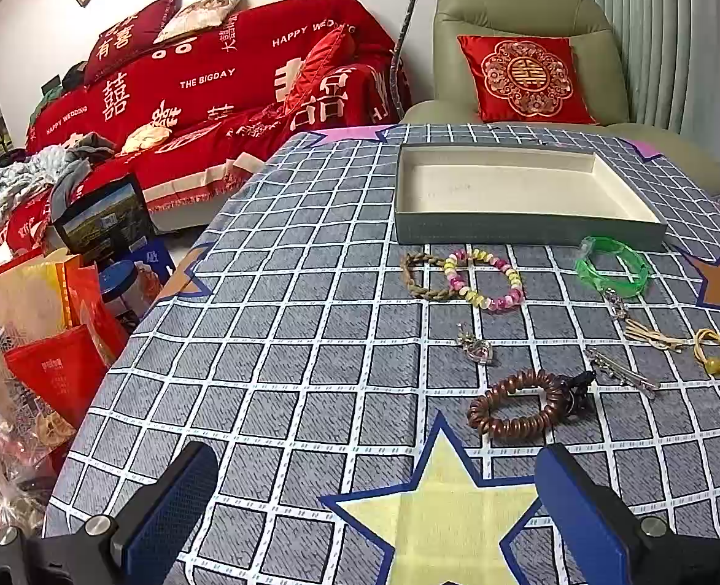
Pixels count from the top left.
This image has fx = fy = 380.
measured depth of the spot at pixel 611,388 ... 21 centimetres
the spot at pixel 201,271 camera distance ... 37 centimetres
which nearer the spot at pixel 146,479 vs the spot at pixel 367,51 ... the spot at pixel 146,479
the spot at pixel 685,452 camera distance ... 16 centimetres
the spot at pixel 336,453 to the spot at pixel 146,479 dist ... 13 centimetres
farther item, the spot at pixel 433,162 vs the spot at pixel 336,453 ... the spot at pixel 433,162
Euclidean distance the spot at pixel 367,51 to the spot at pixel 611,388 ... 163 centimetres
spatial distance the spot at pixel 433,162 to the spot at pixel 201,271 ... 34 centimetres
